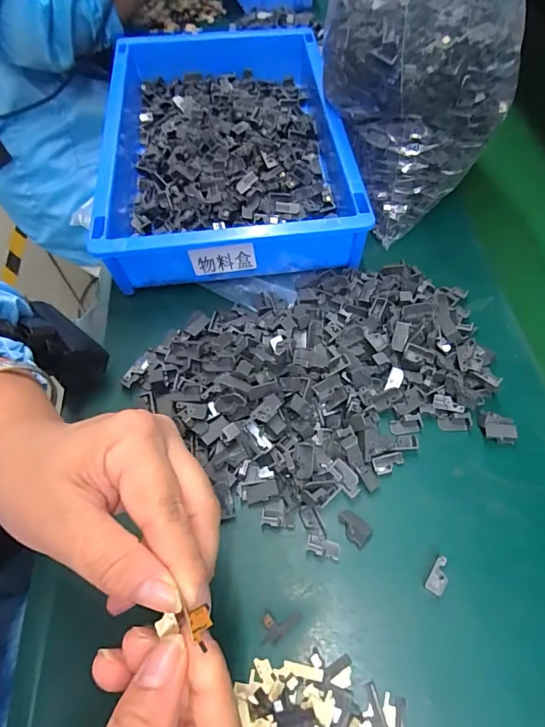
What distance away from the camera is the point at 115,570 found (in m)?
0.160

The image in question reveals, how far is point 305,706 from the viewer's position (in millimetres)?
233

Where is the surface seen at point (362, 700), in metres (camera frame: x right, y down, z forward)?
(0.049, 0.179, 0.234)

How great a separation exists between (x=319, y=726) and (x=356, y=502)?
114 millimetres

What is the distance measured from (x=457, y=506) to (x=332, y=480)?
0.084 meters

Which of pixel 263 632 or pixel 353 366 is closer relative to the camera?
pixel 263 632

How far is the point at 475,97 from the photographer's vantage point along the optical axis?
0.316m

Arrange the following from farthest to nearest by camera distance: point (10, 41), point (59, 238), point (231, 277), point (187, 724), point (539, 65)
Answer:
point (59, 238) > point (539, 65) > point (10, 41) > point (231, 277) > point (187, 724)

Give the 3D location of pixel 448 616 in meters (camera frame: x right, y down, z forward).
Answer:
(0.103, 0.146, 0.250)

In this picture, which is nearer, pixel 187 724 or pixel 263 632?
pixel 187 724

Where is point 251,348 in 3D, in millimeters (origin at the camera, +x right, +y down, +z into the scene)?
(-15, -12, 321)

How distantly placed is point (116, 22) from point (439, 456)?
0.650 m

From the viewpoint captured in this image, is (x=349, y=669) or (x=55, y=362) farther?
(x=55, y=362)

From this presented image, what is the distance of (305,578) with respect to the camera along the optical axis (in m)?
0.263

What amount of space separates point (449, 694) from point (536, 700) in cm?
4.6

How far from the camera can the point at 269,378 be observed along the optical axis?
0.974 ft

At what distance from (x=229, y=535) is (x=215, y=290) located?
0.635ft

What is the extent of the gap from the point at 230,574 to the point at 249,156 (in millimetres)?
346

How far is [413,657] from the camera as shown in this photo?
0.796 ft

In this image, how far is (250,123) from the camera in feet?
1.380

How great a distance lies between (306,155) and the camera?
416mm

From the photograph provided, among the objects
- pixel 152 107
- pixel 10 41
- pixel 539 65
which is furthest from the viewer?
pixel 539 65

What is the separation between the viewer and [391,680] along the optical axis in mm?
238
